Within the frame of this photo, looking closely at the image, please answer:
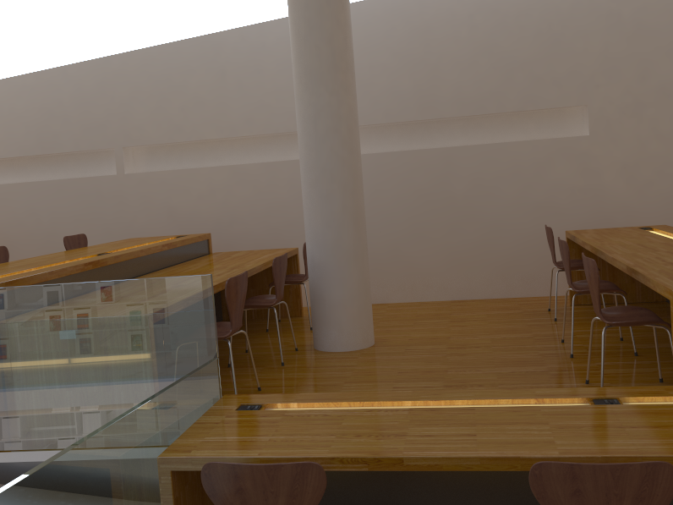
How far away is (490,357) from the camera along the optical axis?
4.66 metres

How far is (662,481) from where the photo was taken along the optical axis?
2.08 m

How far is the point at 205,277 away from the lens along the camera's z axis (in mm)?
3334

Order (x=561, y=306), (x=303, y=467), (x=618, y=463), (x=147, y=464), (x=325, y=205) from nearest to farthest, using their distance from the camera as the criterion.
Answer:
(x=618, y=463)
(x=303, y=467)
(x=147, y=464)
(x=325, y=205)
(x=561, y=306)

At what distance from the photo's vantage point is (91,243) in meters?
7.36

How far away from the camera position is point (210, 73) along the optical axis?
22.9 ft

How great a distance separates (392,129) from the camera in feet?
22.9

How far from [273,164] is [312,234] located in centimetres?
206

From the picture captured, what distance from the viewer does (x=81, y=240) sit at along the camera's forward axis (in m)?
6.50

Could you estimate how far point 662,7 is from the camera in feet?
20.6

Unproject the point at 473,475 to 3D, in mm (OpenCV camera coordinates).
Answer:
(570, 933, 3191)

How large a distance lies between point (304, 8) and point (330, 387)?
2.47m

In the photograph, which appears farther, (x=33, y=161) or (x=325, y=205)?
(x=33, y=161)

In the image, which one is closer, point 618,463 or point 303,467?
point 618,463

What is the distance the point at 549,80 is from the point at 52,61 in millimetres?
4780

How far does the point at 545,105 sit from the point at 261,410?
14.7 ft

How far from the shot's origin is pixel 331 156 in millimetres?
4971

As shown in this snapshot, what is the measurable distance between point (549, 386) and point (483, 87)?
342cm

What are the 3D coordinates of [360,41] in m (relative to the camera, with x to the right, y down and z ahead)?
(0.22, -1.91, 6.73)

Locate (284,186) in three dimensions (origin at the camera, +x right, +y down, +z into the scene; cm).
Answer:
(-49, -62, 698)

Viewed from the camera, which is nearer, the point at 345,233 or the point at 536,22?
the point at 345,233

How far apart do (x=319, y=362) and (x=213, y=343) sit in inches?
61.7

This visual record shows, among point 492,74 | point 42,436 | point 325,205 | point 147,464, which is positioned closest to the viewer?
point 147,464
